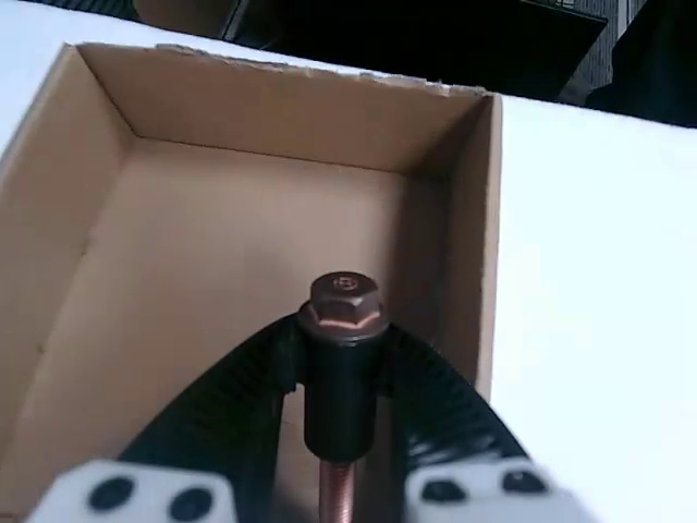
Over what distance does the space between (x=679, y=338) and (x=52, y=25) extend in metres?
0.321

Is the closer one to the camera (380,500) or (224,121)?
(380,500)

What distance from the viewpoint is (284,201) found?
20.5 centimetres

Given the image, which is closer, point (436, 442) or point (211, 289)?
point (436, 442)

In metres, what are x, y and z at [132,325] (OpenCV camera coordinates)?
(-0.084, 0.024, 0.183)

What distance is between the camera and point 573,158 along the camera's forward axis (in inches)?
8.59

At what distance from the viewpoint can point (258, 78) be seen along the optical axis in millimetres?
176

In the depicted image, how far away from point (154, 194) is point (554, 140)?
17.7cm

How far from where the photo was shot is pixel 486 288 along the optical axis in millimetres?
140

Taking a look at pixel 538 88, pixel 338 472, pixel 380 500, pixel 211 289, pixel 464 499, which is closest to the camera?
pixel 464 499

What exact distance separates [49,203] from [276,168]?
0.085 m

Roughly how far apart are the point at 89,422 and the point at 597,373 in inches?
7.07

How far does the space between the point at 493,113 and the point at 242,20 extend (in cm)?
121.3

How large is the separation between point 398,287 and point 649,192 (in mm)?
118

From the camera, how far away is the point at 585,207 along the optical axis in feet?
0.683

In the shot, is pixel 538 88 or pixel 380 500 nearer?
pixel 380 500

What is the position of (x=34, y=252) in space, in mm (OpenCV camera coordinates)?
(-112, -3, 170)

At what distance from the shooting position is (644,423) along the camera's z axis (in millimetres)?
172

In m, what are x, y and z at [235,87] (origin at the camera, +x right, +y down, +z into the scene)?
(-0.045, -0.064, 0.182)

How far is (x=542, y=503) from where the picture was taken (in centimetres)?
7.3

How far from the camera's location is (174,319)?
18.4 centimetres

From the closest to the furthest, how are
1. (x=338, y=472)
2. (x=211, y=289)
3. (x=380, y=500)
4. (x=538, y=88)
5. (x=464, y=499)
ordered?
(x=464, y=499), (x=338, y=472), (x=380, y=500), (x=211, y=289), (x=538, y=88)

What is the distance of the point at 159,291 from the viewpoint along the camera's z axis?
0.618 feet
